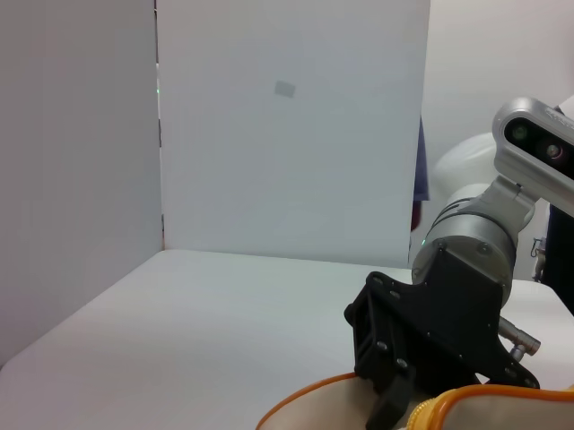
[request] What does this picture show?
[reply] A robot arm with a black end piece and a camera reaches over a white surface backed by plain pale panels, with orange-edged items at the bottom of the view.
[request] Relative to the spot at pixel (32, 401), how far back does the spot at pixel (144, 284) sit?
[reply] ~280 millimeters.
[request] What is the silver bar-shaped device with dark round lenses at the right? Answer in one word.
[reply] Camera
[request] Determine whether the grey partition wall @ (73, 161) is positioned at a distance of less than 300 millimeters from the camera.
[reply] No.
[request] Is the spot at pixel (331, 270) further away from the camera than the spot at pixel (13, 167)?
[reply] Yes.
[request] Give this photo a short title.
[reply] Robot arm beside white panels
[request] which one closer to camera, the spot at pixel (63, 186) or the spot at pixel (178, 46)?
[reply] The spot at pixel (63, 186).
